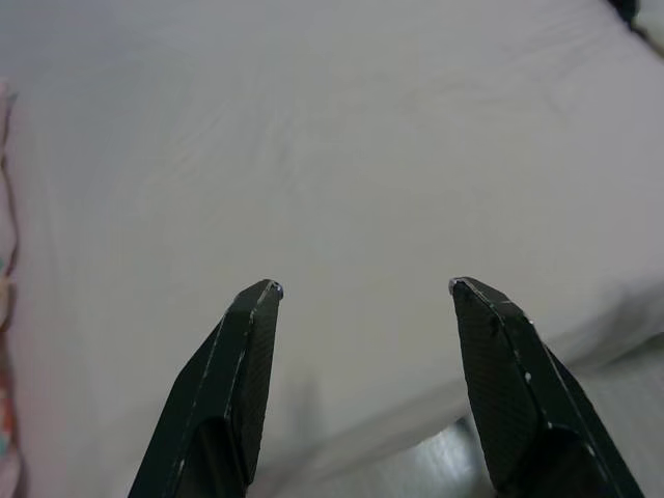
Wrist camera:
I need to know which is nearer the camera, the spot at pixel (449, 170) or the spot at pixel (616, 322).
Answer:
spot at pixel (616, 322)
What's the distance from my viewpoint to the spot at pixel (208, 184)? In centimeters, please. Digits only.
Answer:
43.2
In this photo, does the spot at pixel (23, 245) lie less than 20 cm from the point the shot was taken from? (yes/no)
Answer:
no
